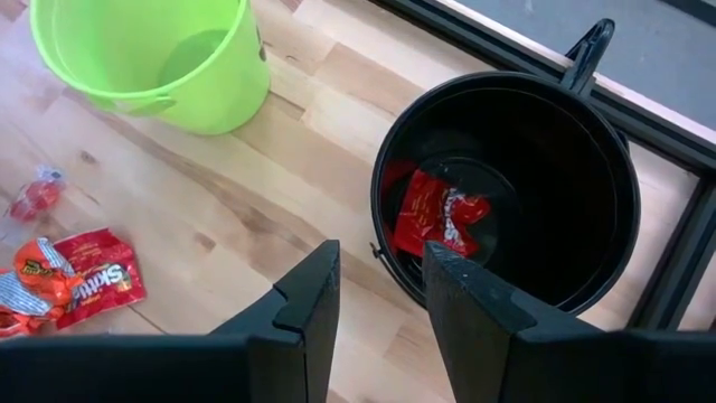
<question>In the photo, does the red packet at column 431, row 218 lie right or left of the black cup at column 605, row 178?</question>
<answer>Left.</answer>
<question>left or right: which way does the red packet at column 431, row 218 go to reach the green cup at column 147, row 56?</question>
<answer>Left.</answer>
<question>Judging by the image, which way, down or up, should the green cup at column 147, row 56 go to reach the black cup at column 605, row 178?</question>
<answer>Down.</answer>
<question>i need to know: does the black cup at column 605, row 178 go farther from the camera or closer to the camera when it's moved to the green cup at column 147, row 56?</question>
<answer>Farther.</answer>
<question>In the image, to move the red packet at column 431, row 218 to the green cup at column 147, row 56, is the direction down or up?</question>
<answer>Up.</answer>
